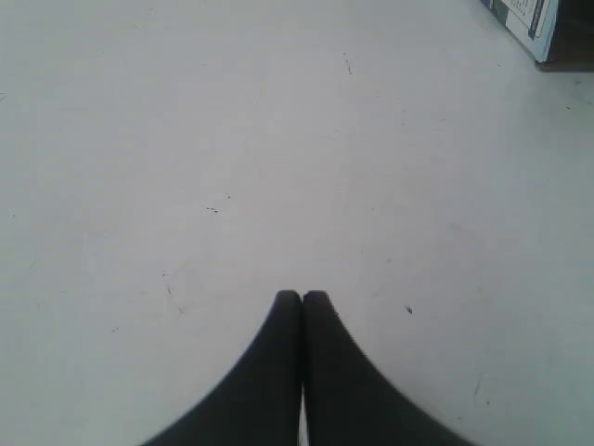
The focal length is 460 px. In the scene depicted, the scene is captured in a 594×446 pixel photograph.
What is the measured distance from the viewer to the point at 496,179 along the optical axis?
335mm

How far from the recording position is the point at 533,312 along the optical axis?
0.255 meters

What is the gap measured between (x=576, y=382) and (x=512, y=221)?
0.357 ft

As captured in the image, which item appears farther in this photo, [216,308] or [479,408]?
[216,308]

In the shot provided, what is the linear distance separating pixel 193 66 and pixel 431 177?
0.874 feet

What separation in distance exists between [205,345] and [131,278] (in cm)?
6.8

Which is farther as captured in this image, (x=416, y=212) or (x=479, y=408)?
(x=416, y=212)

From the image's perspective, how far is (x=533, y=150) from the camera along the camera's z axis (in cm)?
35.7

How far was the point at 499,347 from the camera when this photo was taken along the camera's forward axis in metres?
0.240

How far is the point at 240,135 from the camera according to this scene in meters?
0.380

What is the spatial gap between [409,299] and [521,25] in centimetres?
34.4

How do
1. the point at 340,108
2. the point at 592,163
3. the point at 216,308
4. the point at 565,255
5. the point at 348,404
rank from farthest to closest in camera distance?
the point at 340,108
the point at 592,163
the point at 565,255
the point at 216,308
the point at 348,404

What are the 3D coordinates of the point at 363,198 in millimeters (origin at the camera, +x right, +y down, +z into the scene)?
(48, -3, 323)

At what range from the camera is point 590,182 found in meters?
0.330

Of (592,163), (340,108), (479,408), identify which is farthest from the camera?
(340,108)

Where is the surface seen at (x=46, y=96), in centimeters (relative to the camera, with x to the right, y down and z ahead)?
(-23.1, -9.9, 42.8)

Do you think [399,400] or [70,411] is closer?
[399,400]

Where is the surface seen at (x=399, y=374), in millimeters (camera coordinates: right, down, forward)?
(52, 86, 230)

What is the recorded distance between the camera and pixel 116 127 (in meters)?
0.391

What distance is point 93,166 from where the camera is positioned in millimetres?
355

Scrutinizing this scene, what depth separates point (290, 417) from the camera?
0.066 m

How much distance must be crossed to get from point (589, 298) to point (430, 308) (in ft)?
0.297

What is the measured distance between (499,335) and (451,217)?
88 millimetres
